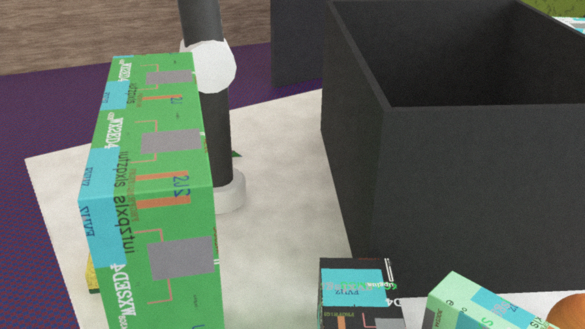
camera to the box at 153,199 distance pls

about 22.9 cm

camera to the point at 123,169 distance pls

about 24.2 cm

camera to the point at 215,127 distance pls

about 62.2 cm

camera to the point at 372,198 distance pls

about 48.6 cm

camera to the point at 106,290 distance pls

about 24.9 cm

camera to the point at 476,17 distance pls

about 79.6 cm

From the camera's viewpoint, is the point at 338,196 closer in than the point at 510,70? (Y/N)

Y

